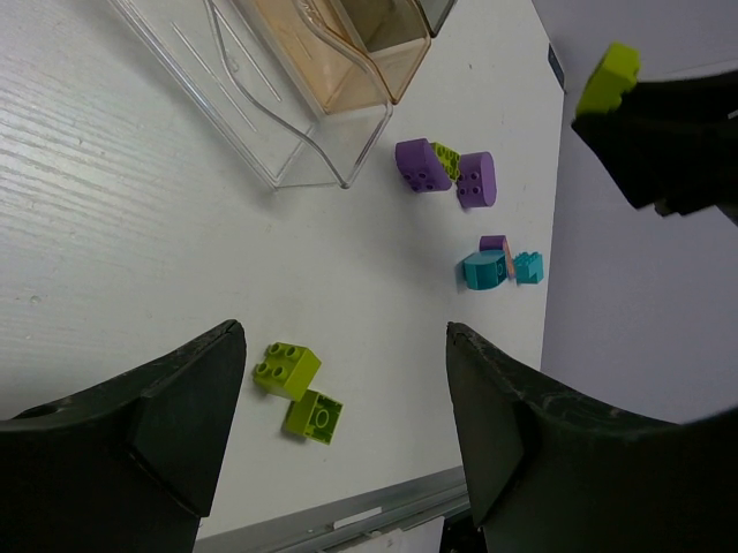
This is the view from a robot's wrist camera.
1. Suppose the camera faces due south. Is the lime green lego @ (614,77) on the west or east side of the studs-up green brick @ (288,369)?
west
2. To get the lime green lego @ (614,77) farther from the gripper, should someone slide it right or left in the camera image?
right
